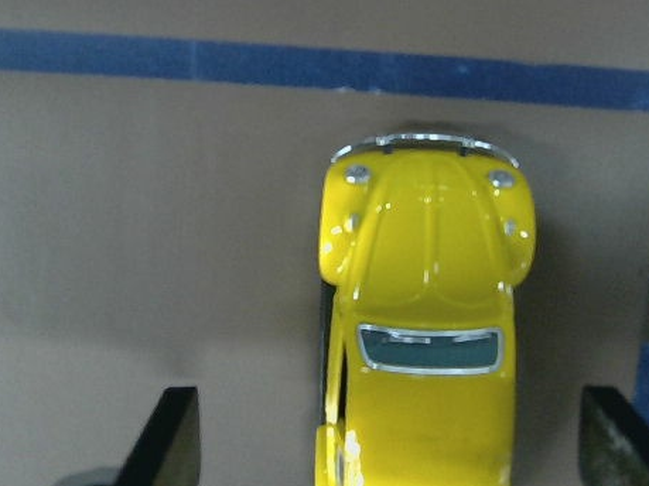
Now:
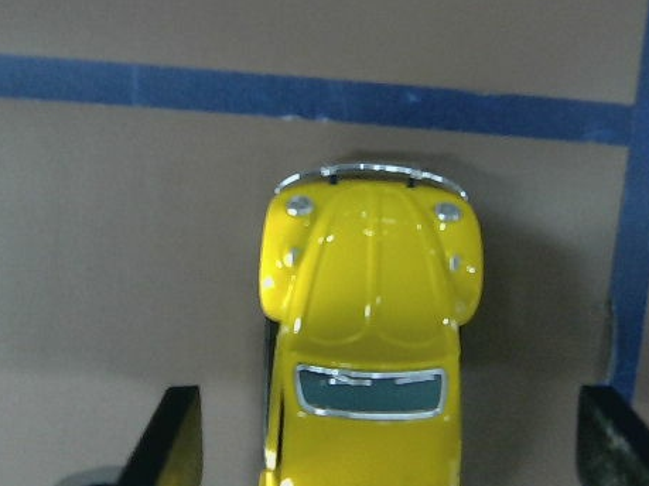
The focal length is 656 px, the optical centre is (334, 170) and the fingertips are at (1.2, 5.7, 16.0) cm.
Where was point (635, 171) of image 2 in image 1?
out of view
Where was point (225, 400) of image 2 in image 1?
[283, 361]
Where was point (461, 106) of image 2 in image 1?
[510, 77]
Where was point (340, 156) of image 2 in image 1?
[392, 126]
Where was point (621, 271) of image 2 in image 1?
out of view
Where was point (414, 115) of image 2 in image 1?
[465, 86]
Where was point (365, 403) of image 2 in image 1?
[425, 360]
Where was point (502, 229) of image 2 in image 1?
[550, 196]
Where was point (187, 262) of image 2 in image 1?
[245, 229]
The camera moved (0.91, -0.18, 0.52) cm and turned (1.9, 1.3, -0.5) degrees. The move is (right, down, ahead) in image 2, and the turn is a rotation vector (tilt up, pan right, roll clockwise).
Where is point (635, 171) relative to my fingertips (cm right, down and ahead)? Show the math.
Same point in image 1: out of view, so can't triangulate
Depth by eye ≈ 15.8 cm
Right of the camera = (x − centre x) × depth / focal length = (635 − 334) × 15.8 / 656 = 7.2 cm
Down from the camera = (y − centre y) × depth / focal length = (171 − 170) × 15.8 / 656 = 0.0 cm
From the fingertips = (right, down, depth) − fingertips = (7.2, 0.0, 15.8) − (1.2, 5.7, 16.0) = (6.0, -5.7, -0.2) cm
Would closing now pinch that exact spot? no
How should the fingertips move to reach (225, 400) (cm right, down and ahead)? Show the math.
Same point in image 1: (283, 361)
Lens distortion: small
Without the rotation = (283, 361) rotated by (-1.9, -1.3, 0.5) degrees = (266, 385)
Parallax in x = 266 − 225 = 41 px
Pixels from centre = 266 − 334 = -68 px
Depth = (focal length × move right − pixels from centre × move ahead) / parallax = (656 × 0.91 − (-68) × 0.52) / 41 = (596.96 − (-35.36)) / 41 = 632.32 / 41 = 15.4 cm
Right of the camera = (x − centre x) × depth / focal length = (225 − 334) × 15.4 / 656 = -2.6 cm
Down from the camera = (y − centre y) × depth / focal length = (400 − 170) × 15.4 / 656 = 5.4 cm
From the fingertips = (right, down, depth) − fingertips = (-2.6, 5.4, 15.4) − (1.2, 5.7, 16.0) = (-3.8, -0.3, -0.6) cm
Would closing now pinch that exact spot? maybe
